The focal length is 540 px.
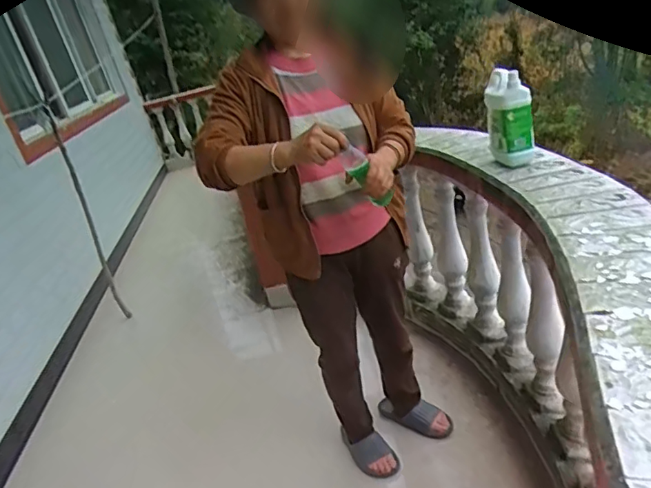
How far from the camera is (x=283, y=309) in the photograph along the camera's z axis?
2.807m

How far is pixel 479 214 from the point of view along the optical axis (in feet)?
6.022

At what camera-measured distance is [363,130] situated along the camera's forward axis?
4.294ft

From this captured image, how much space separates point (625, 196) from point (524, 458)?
2.728 feet

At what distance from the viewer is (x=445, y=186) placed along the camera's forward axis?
200.2cm

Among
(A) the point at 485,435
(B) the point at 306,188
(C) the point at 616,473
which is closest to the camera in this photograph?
(C) the point at 616,473

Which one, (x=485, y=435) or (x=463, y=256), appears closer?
(x=485, y=435)

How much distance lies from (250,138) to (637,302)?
863 mm

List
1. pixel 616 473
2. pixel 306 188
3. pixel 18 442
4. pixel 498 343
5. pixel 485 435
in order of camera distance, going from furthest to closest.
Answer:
1. pixel 18 442
2. pixel 498 343
3. pixel 485 435
4. pixel 306 188
5. pixel 616 473

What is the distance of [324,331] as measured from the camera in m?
1.559

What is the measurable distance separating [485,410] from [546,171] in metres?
0.840

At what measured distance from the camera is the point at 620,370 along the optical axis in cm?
66.4

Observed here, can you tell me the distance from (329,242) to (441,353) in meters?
0.982

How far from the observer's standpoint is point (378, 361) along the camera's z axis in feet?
5.748

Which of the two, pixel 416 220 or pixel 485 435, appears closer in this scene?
pixel 485 435

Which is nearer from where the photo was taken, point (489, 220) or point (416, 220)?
point (489, 220)

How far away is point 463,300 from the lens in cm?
210.7

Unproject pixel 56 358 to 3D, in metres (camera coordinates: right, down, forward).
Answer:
(-1.279, 0.545, 2.563)

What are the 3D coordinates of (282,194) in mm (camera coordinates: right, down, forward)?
(-104, -120, 1299)

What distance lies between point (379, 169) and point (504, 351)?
981 mm

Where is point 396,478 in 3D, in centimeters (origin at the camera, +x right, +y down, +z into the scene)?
(22.5, 73.9, 170.3)

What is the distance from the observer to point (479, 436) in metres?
1.710

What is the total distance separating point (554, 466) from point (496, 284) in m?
0.617
